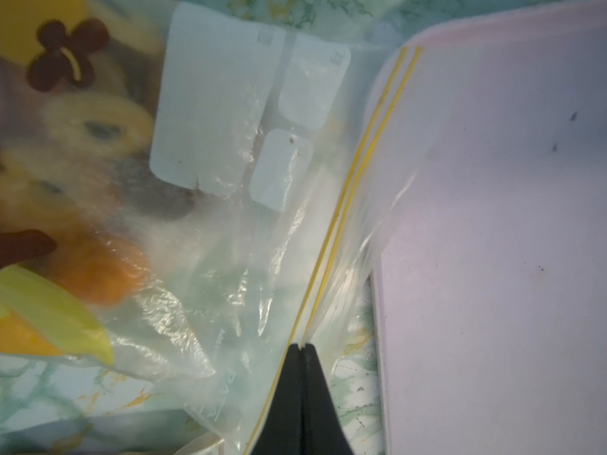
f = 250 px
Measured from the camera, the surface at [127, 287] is 4.9 in away.
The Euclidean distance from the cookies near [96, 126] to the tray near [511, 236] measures 8.2 in.
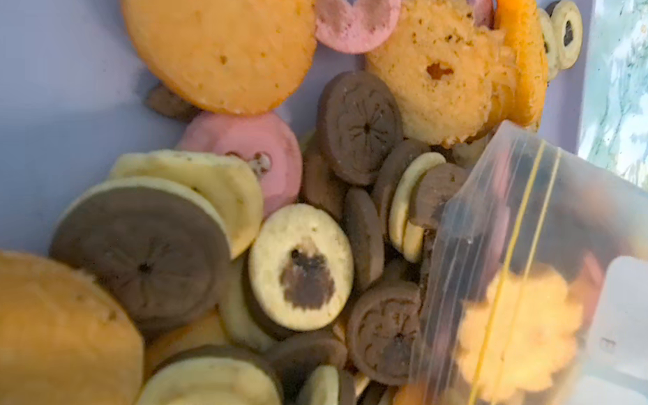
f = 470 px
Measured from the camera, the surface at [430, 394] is 5.2 in away.
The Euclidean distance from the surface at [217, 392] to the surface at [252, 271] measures 1.1 in.
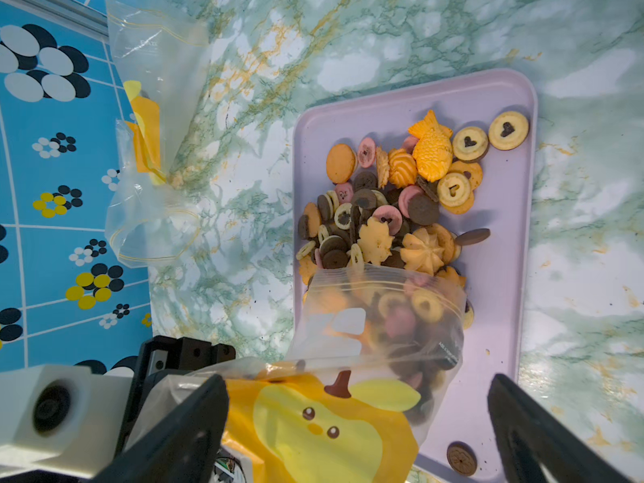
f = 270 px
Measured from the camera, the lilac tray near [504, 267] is 9.1 in away.
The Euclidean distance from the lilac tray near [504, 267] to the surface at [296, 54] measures 13.5 in.
